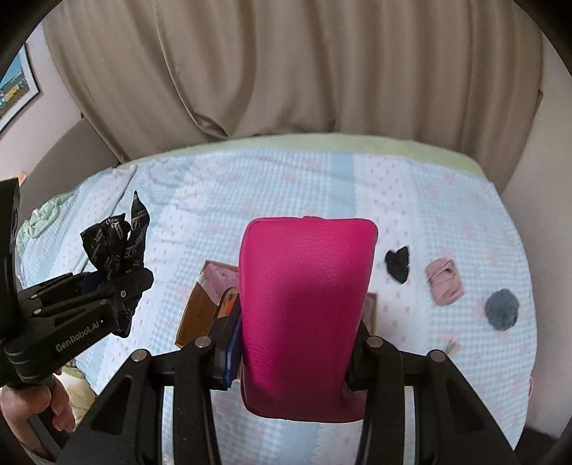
**The surface at column 267, row 422 or the surface at column 298, row 334: which one is nearer the camera? Format: JSON**
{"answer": "surface at column 298, row 334"}

**How far off is the surface at column 323, row 173 from whoever took this picture in mm? Format: JSON**
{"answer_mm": 596}

**How far is the surface at column 259, row 264 away from the surface at column 323, row 173 in mm? Format: JSON**
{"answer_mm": 569}

**The surface at column 259, row 264 and the surface at column 420, row 236: which one is nearer to the camera? Format: JSON**
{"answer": "surface at column 259, row 264"}

**Along the viewing direction, how far away is the surface at column 284, row 75 in mm? Format: JSON**
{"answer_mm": 566}

**If you stretched a string from the surface at column 374, row 123 straight to the surface at column 267, row 422, how long would it be in mm? Format: JSON**
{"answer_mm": 918}

